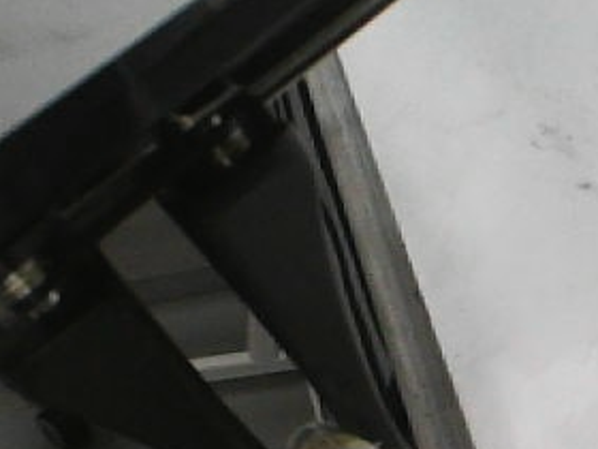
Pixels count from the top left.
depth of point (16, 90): 91 millimeters
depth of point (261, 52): 169 millimeters
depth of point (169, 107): 158 millimeters
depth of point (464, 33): 401 millimeters
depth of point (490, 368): 329 millimeters
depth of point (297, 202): 166 millimeters
